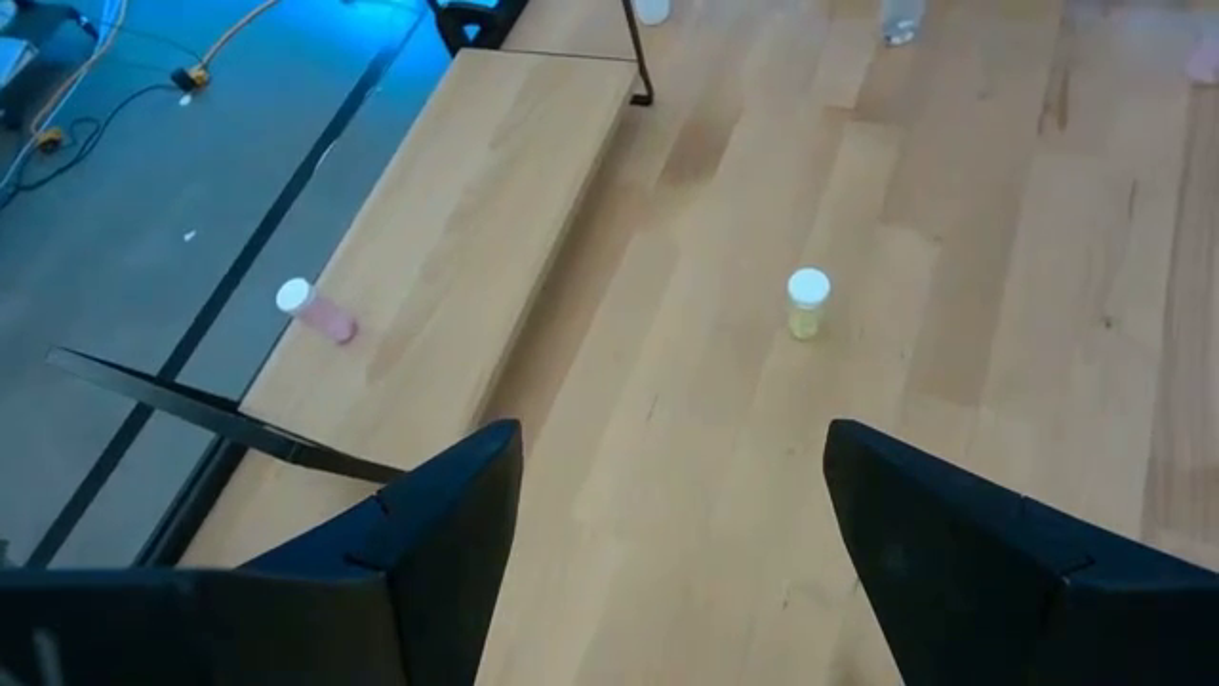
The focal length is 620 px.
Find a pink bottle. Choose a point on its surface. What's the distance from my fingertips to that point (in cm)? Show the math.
Where the fingertips would meet: at (672, 456), depth ≈ 11.0 cm
Pink bottle: at (317, 313), depth ≈ 45.7 cm
Forward = object depth - fingertip depth = 45.7 - 11.0 = 34.7 cm
Right of the fingertips ≈ -23.2 cm
Down from the fingertips ≈ -4.6 cm
Total distance = sqrt(forward^2 + right^2 + down^2) = sqrt(34.7^2 + (-23.2)^2 + (-4.6)^2) = 42.0 cm
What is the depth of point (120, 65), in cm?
258.5
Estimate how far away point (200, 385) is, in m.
1.731
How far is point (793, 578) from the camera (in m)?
0.389
